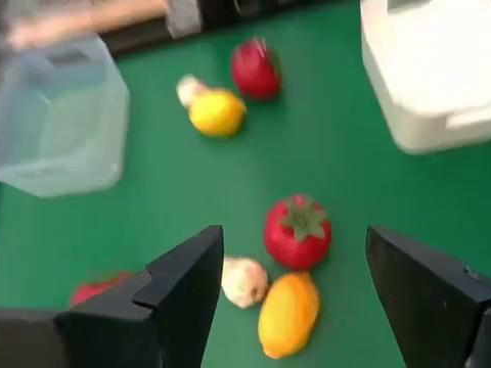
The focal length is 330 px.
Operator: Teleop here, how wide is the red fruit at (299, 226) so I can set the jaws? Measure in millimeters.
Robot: 61 mm
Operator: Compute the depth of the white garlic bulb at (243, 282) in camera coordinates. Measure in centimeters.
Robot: 30.6 cm
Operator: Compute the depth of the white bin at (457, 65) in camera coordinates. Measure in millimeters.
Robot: 332 mm
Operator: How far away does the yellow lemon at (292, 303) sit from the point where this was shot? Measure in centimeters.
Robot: 28.5 cm
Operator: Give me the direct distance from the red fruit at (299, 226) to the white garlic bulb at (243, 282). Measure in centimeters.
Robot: 7.3 cm
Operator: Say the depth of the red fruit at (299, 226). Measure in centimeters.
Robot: 29.8 cm
